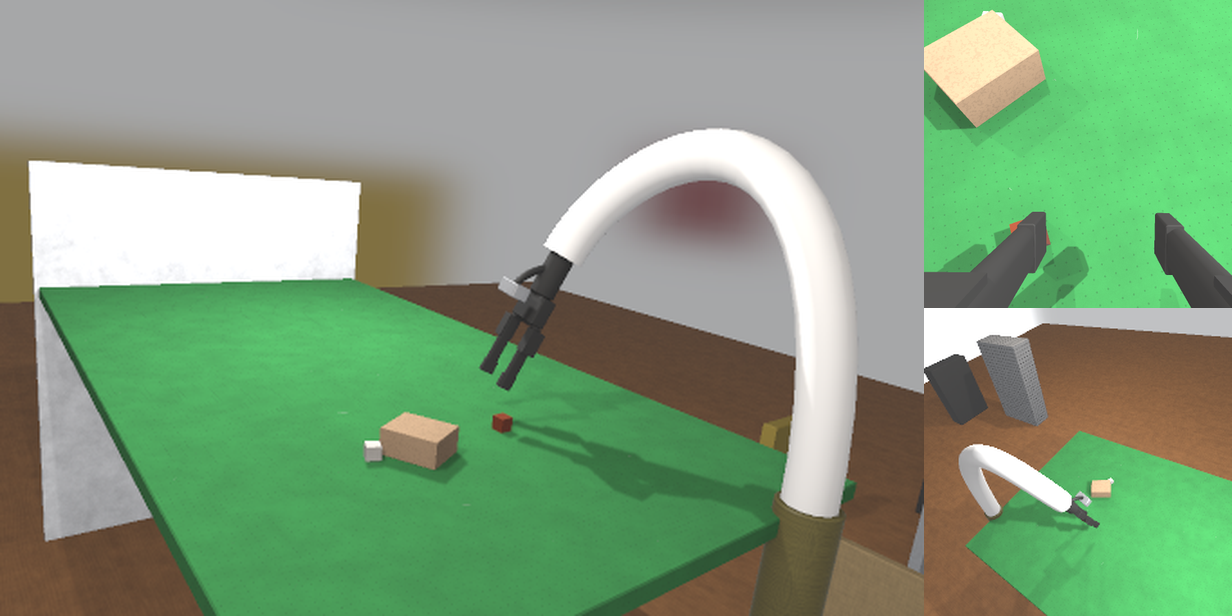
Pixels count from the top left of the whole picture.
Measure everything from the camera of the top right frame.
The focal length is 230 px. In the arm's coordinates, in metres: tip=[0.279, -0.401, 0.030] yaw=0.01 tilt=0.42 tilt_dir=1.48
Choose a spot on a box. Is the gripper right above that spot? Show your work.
Box: at (982, 66)
Where the gripper would land: (1096, 238)
Error right in the image ≈ -0.112 m
Error up in the image ≈ 0.152 m
Image right, in the arm's axes = (cos(yaw), sin(yaw)) = (cos(0.01), sin(0.01)) = (1.000, 0.010)
Image up, in the arm's axes = (-sin(yaw), cos(yaw)) = (-0.010, 1.000)
Move = error right * image right + error up * image up = -0.112 * (1.000, 0.010) + 0.152 * (-0.010, 1.000) = (-0.114, 0.151) m
Target = tip + move = (0.279, -0.401) + (-0.114, 0.151) = (0.165, -0.250) m
Length of the move = sqrt((-0.114)^2 + 0.151^2) = 0.189 m
Lined up (within 0.02 m)? 0.189 >= 0.02, so no
